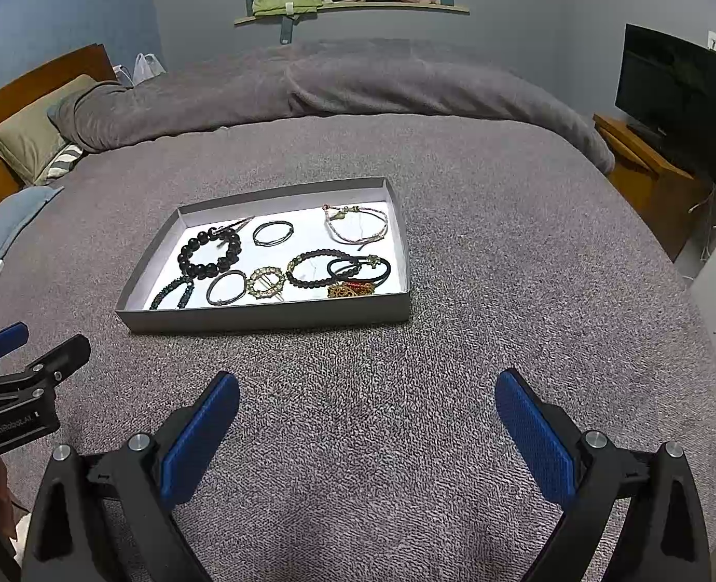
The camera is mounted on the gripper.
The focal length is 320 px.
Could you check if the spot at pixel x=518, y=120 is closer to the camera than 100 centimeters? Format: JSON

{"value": true}

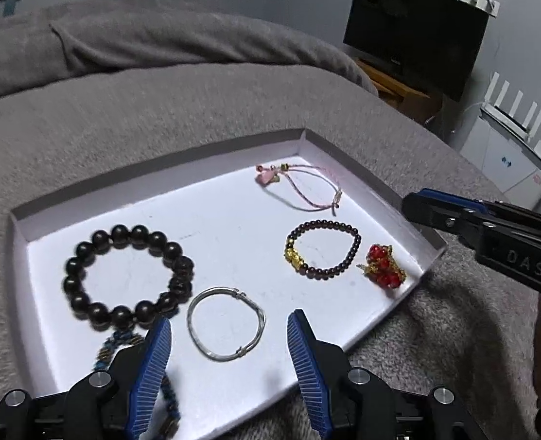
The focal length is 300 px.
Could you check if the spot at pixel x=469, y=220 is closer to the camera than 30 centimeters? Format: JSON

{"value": true}

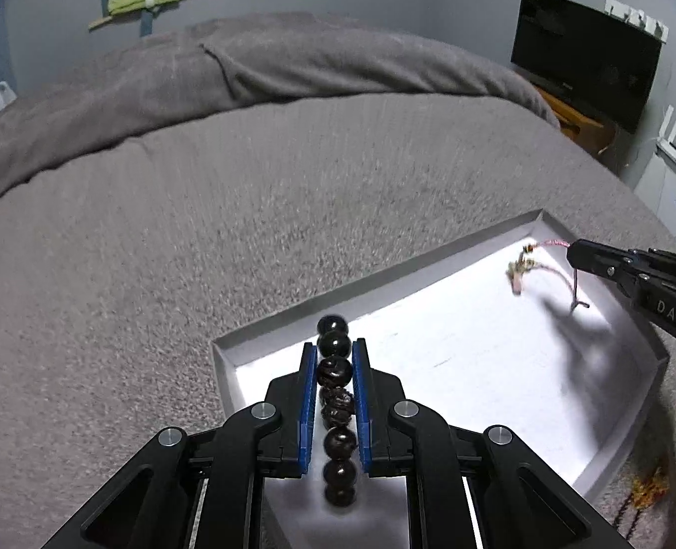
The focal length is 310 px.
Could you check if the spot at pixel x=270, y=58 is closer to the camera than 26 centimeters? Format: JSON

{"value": false}

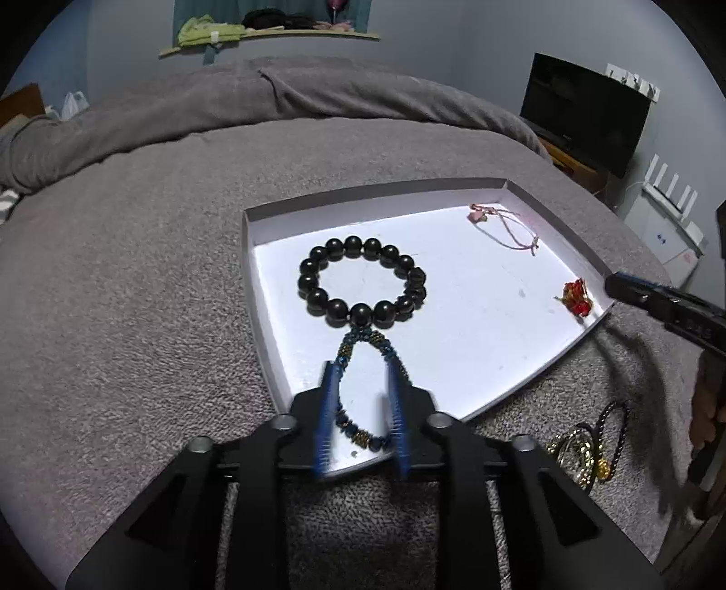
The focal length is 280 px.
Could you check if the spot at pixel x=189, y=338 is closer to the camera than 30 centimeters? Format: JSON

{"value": true}

